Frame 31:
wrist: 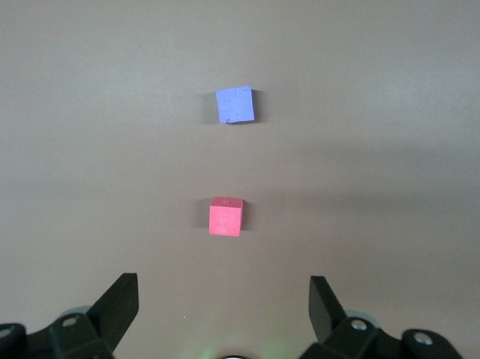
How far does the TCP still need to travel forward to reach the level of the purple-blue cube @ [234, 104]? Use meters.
approx. 0.360 meters
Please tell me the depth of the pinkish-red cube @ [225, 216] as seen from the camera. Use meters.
approx. 0.557 meters
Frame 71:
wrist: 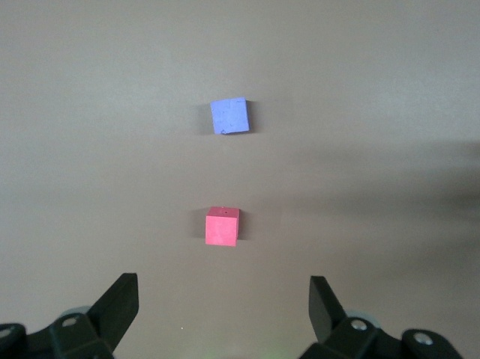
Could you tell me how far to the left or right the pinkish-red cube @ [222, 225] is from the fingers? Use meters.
left 0.029 meters
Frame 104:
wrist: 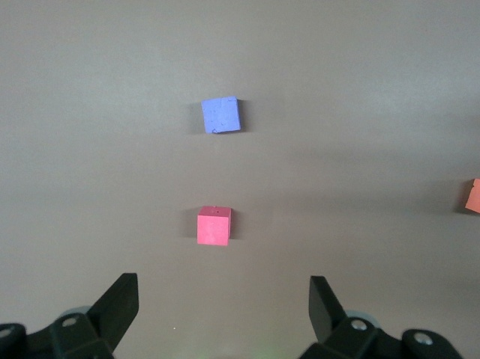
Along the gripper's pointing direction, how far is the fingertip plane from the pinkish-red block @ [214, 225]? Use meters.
approx. 0.390 meters
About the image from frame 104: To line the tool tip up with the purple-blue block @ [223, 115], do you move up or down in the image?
up
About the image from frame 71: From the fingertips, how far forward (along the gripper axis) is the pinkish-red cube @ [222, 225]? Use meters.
approx. 0.391 meters
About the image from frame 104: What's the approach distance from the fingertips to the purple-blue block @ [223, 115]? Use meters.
approx. 0.363 meters
